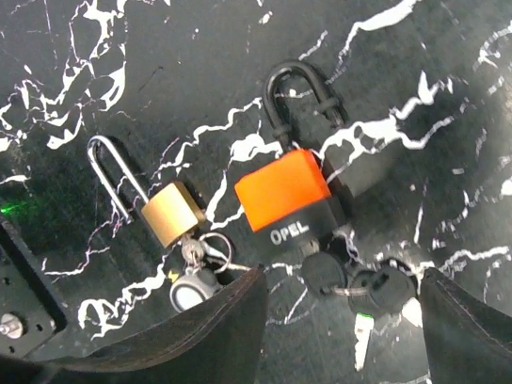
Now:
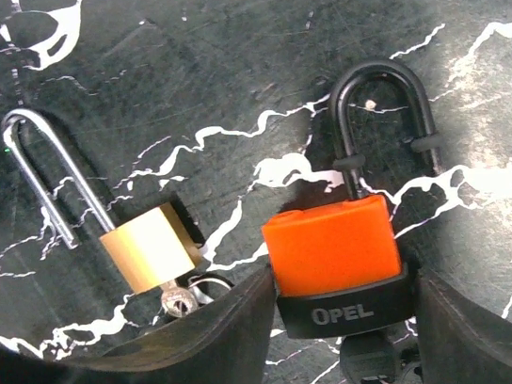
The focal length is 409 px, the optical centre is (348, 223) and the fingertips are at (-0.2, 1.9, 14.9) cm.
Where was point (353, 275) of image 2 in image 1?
[292, 203]
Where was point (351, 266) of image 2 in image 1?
[286, 198]
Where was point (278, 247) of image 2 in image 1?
[245, 195]
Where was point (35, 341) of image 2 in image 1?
[112, 300]
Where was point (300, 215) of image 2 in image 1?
[256, 172]
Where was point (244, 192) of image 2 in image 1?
[226, 167]
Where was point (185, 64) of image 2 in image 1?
[183, 89]
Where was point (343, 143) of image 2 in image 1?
[271, 118]
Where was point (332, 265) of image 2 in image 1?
[274, 200]
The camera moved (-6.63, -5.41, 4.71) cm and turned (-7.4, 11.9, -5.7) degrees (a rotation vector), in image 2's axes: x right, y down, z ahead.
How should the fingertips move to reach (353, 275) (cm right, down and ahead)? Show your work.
Same point in image 1: (292, 203)
Lens distortion: small
Without the rotation = (292, 203) rotated by (7.4, -11.9, 5.7) degrees = (205, 137)
Shift in x = 205 - 353 = -148 px
Pixels from centre = 205 - 348 = -143 px
Depth = (focal length · move right - pixels from centre · move ahead) / shift = (409 · (-6.63) - (-143) · 4.71) / (-148) = (-2711.67 - (-673.53)) / (-148) = -2038.14 / (-148) = 13.8 cm
Right of the camera = (x - centre x) · depth / focal length = (353 - 348) · 13.8 / 409 = 0.2 cm
Down from the camera = (y - centre y) · depth / focal length = (275 - 223) · 13.8 / 409 = 1.8 cm
Offset = (right, down, depth) - fingertips = (0.2, 1.8, 13.8) - (-0.2, 1.9, 14.9) = (0.4, -0.1, -1.1) cm
Is that point where the fingertips would close? yes
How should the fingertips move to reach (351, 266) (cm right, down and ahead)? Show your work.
Same point in image 1: (286, 198)
Lens distortion: small
Without the rotation = (286, 198) rotated by (7.4, -11.9, 5.7) degrees = (199, 130)
Shift in x = 199 - 351 = -152 px
Pixels from centre = 199 - 348 = -149 px
Depth = (focal length · move right - pixels from centre · move ahead) / shift = (409 · (-6.63) - (-149) · 4.71) / (-152) = (-2711.67 - (-701.79)) / (-152) = -2009.88 / (-152) = 13.2 cm
Right of the camera = (x - centre x) · depth / focal length = (351 - 348) · 13.2 / 409 = 0.1 cm
Down from the camera = (y - centre y) · depth / focal length = (266 - 223) · 13.2 / 409 = 1.4 cm
Offset = (right, down, depth) - fingertips = (0.1, 1.4, 13.2) - (-0.2, 1.9, 14.9) = (0.3, -0.5, -1.7) cm
Is that point where the fingertips would close? maybe
